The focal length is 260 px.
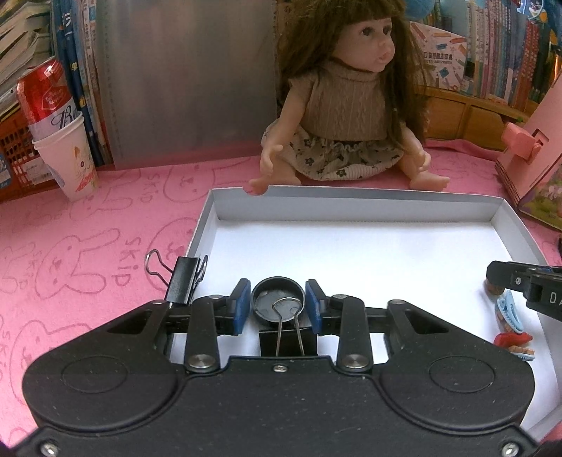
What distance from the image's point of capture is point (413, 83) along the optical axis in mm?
233

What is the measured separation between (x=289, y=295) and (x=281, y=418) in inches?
4.50

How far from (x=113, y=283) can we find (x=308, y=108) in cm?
25.0

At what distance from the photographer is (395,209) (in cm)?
21.8

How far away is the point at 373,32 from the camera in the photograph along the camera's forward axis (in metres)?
0.180

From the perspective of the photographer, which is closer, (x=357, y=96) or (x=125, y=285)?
(x=125, y=285)

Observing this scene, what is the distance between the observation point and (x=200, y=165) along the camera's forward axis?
30.1 centimetres

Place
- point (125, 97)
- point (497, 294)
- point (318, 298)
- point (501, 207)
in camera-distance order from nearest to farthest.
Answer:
point (318, 298)
point (497, 294)
point (501, 207)
point (125, 97)

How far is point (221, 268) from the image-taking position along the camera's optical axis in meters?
0.188

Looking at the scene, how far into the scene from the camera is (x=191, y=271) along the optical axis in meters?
0.148

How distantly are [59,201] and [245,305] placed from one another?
322mm

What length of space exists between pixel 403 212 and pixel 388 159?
0.078m

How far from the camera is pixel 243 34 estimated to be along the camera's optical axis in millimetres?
252

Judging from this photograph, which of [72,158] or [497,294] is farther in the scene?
[72,158]

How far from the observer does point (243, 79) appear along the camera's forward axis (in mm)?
284

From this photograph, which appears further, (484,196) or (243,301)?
(484,196)

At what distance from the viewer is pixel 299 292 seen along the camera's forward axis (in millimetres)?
156

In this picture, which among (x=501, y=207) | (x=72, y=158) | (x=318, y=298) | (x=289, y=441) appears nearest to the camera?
(x=289, y=441)

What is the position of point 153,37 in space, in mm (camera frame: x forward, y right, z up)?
(233, -155, 224)

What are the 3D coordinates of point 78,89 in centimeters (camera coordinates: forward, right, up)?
(23.0, -26.0, 17.1)

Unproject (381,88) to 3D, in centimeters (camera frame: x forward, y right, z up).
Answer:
(23.3, 10.5, 13.8)

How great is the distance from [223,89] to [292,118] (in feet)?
0.340

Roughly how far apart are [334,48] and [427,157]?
0.139 m
